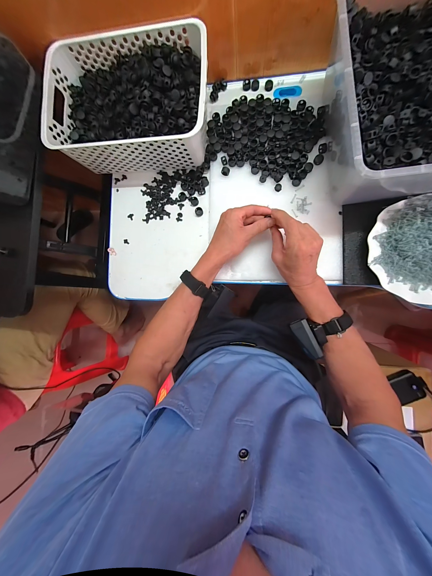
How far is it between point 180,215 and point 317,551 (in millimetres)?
493

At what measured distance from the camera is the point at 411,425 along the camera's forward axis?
0.55m

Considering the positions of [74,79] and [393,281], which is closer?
[393,281]

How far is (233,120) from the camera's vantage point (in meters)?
0.42

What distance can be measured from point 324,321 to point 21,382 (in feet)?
2.77

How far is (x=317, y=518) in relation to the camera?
0.17m

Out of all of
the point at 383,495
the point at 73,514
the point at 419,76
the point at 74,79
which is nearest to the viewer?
the point at 73,514

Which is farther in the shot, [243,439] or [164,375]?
[164,375]

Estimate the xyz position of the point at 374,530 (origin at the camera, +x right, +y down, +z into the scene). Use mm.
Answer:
(133, 204, 171)

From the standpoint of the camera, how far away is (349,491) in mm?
197

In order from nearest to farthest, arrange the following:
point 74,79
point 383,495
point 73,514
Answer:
1. point 73,514
2. point 383,495
3. point 74,79

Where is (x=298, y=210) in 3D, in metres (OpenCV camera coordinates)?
(0.167, -0.157, 0.409)

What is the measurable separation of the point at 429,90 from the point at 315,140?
17.1cm

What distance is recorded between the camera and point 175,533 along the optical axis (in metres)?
0.15

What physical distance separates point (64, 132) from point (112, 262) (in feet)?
0.90

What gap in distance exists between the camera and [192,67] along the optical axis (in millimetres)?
375

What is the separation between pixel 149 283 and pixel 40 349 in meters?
0.47

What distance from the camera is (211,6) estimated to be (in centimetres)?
33.6

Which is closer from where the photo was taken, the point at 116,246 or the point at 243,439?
the point at 243,439

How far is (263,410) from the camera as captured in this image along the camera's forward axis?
0.905 feet

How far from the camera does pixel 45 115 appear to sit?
38.4cm

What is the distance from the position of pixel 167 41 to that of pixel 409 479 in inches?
29.14

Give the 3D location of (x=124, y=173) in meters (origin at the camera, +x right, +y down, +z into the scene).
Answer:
(-0.214, -0.267, 0.475)
